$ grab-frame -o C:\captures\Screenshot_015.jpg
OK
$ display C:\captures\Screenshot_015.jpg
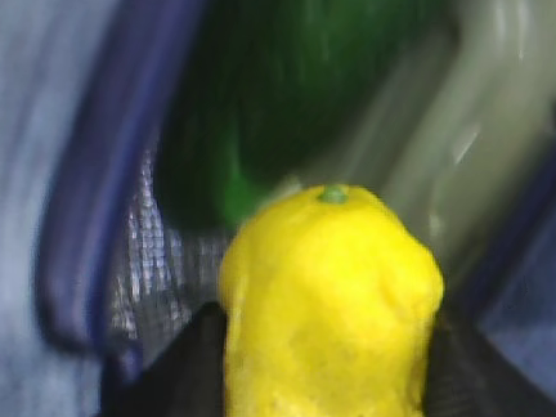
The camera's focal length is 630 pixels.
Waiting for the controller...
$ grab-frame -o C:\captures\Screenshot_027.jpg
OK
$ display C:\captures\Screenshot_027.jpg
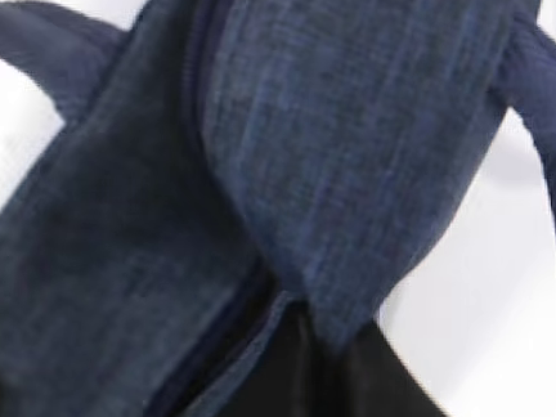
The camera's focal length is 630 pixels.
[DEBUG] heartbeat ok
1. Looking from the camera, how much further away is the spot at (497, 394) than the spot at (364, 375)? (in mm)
About 219 mm
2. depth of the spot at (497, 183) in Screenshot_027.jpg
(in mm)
About 311 mm
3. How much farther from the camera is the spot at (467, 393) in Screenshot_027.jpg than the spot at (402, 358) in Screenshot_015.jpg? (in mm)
204 mm
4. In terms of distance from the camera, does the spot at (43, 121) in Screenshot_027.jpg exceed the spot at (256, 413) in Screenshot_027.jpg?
Yes
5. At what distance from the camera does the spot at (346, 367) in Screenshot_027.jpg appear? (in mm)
About 93 mm
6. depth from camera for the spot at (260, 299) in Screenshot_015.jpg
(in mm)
About 108 mm
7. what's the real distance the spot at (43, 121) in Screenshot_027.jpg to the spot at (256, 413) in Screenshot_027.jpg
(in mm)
About 305 mm
